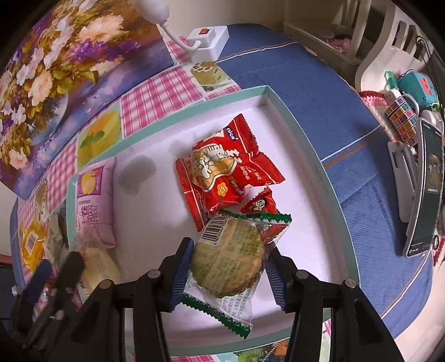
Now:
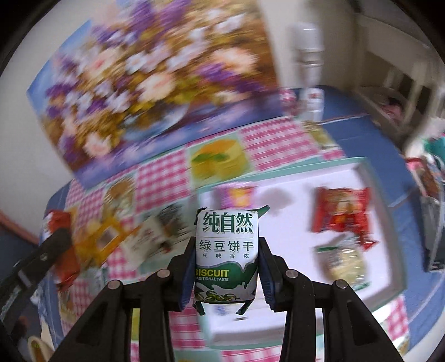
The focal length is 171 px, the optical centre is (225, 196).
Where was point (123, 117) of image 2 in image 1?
[26, 126]
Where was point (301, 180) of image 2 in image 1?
[171, 138]
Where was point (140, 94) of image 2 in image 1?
[31, 101]
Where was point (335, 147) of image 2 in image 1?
[228, 84]
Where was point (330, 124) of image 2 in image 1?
[234, 59]
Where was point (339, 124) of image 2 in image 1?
[247, 57]
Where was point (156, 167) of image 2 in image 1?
[59, 163]
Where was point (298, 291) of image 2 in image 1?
on the gripper
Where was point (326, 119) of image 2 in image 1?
[229, 54]
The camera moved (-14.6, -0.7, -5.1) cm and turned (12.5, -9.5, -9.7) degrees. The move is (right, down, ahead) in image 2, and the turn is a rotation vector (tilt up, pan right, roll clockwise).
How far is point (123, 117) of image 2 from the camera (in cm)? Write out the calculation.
Same point in image 1: (26, 126)
Lens distortion: too large to triangulate
Estimated depth: about 28.5 cm
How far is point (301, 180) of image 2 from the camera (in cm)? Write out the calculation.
Same point in image 1: (171, 138)
Lens distortion: too large to triangulate
Estimated depth: about 25.3 cm
